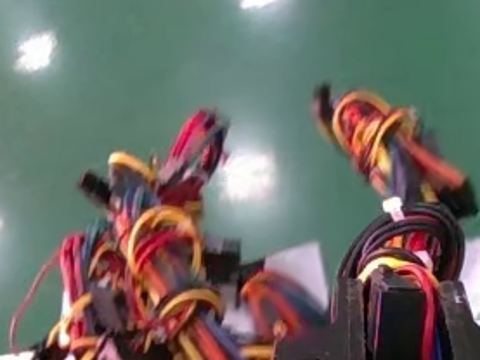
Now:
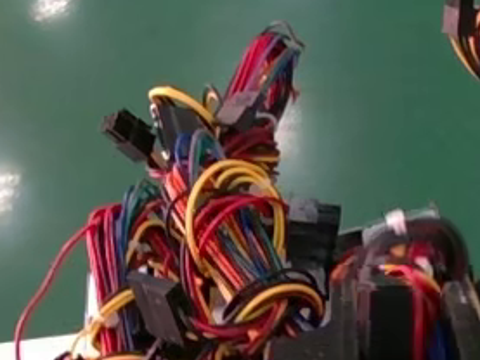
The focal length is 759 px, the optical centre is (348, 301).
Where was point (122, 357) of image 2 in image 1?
[86, 340]
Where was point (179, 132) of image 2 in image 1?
[128, 187]
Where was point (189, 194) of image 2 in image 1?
[132, 230]
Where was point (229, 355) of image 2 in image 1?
[154, 339]
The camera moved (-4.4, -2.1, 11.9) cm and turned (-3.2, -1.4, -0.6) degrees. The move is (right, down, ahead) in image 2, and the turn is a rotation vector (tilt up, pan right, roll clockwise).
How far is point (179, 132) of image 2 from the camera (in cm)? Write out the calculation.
Same point in image 1: (128, 187)
Lens distortion: small
With the camera's turn undone = (128, 187) rotated by (3.2, 1.4, 0.6) degrees = (147, 142)
Disparity in x = 147 - 179 = -32 px
Pixels from centre = 147 - 348 = -201 px
Depth = (focal length · move right - pixels from centre · move ahead) / disparity = (759 · (-4.4) - (-201) · 11.9) / (-32) = (-3339.6 - (-2391.9)) / (-32) = -947.7 / (-32) = 29.6 cm
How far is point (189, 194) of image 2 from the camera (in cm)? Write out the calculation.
Same point in image 1: (132, 230)
Lens distortion: small
With the camera's turn undone = (132, 230) rotated by (3.2, 1.4, 0.6) degrees = (151, 185)
Disparity in x = 151 - 189 = -38 px
Pixels from centre = 151 - 348 = -197 px
Depth = (focal length · move right - pixels from centre · move ahead) / disparity = (759 · (-4.4) - (-197) · 11.9) / (-38) = (-3339.6 - (-2344.3)) / (-38) = -995.3 / (-38) = 26.2 cm
